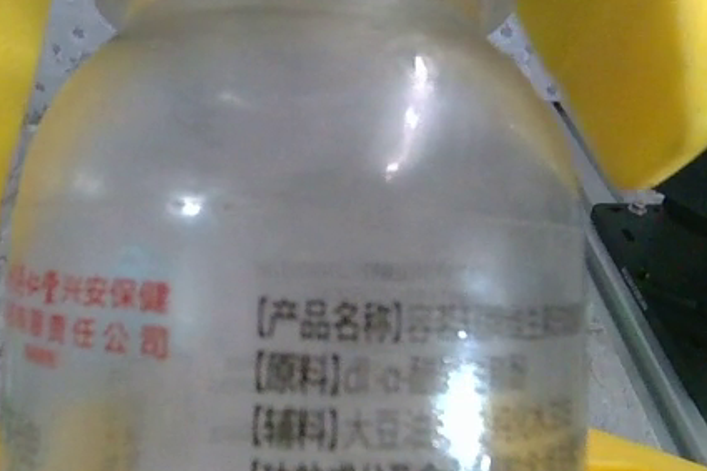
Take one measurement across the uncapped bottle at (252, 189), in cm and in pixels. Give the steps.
Actual size ≈ 4.6 cm
Edge pixels: (20, 189), (578, 189)
Size in pixels = 578 − 20 = 558 px
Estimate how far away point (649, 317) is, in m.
0.431
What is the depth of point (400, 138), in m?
0.043
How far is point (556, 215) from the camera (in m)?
0.050
